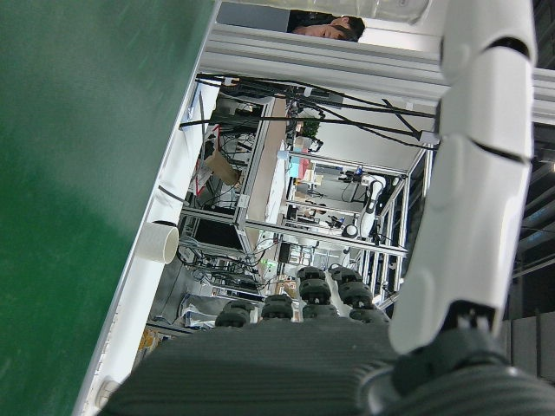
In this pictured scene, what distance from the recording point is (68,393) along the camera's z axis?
22.9 cm

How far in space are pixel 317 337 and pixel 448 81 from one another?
0.080 meters

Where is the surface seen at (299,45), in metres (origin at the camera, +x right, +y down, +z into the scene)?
(0.026, -0.206, 0.502)

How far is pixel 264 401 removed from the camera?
0.095 m

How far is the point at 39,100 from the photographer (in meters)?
0.161

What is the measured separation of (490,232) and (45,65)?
6.68 inches

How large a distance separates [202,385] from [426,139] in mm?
479

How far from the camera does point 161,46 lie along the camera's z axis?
0.264m

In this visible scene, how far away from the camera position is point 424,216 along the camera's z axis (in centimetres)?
9.9

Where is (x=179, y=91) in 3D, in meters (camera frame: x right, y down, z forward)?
(-0.077, -0.093, 0.313)

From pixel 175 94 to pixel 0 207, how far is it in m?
0.178

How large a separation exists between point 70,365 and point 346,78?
0.416 m

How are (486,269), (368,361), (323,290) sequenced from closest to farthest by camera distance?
1. (486,269)
2. (368,361)
3. (323,290)

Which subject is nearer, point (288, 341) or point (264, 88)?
point (288, 341)

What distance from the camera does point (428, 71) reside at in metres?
0.482

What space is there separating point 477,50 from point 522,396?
0.254 feet

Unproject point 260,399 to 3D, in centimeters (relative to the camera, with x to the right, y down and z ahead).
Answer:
(-0.4, 4.5, 9.5)

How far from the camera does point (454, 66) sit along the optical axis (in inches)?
3.95

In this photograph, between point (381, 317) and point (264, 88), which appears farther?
point (264, 88)

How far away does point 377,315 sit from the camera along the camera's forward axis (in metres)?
0.213

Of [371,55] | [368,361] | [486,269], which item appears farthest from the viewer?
[371,55]

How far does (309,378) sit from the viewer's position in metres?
0.101

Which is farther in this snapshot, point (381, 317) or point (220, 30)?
point (220, 30)
